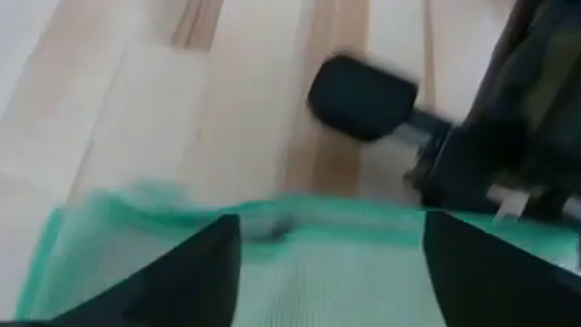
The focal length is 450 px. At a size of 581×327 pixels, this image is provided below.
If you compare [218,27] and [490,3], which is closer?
[218,27]

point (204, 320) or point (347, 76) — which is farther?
point (347, 76)

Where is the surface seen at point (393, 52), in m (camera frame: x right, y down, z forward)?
(0.062, -0.068, 0.274)

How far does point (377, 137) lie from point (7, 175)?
0.161 metres

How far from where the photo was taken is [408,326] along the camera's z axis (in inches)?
7.95

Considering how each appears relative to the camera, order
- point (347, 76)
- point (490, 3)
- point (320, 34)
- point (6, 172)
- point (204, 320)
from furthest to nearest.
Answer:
1. point (490, 3)
2. point (320, 34)
3. point (6, 172)
4. point (347, 76)
5. point (204, 320)

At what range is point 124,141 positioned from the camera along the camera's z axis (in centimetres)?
21.6

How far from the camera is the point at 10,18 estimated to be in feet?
0.769

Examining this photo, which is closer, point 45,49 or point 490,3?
point 45,49

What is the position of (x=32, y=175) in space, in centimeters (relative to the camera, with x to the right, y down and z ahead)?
(-11.5, 0.5, 20.0)

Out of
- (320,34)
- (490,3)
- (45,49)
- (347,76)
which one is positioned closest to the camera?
(347,76)

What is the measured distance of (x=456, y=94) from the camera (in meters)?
0.267

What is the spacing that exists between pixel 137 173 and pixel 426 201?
0.427 feet

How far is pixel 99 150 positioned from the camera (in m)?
0.212

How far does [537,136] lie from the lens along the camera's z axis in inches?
5.07

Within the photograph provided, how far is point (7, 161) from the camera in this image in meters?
0.201

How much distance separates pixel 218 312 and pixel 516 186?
13.7 centimetres

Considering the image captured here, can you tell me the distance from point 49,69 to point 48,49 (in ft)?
0.041

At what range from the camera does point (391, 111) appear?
166 mm

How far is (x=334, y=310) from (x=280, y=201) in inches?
2.16

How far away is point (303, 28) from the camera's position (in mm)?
269

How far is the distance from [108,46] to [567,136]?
21.5cm

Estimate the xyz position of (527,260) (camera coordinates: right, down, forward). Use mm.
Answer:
(40, 17, 77)
